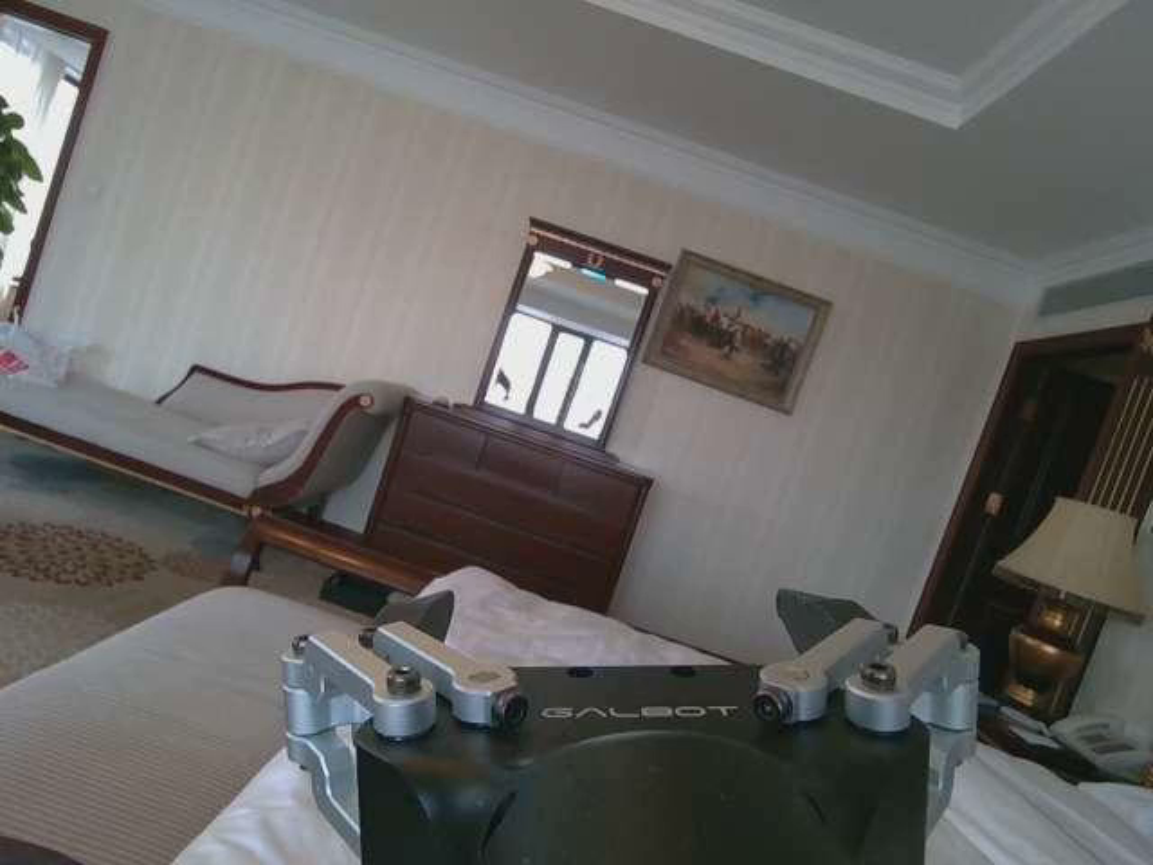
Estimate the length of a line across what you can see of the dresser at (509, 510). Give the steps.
Physical span: about 112.7 cm
Endpoints: (386, 468), (626, 551)
Span in pixels = sqrt((626 - 386)^2 + (551 - 468)^2) = 254 px
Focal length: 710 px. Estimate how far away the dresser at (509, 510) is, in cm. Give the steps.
Depth = focal length * physical span / span in pixels = 710 * 112.7 / 254 = 315.0 cm
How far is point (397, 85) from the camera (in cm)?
351.4
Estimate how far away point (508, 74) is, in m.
3.390
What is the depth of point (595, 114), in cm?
347.6
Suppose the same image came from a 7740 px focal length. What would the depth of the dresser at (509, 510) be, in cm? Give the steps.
Depth = focal length * physical span / span in pixels = 7740 * 112.7 / 254 = 3434.2 cm
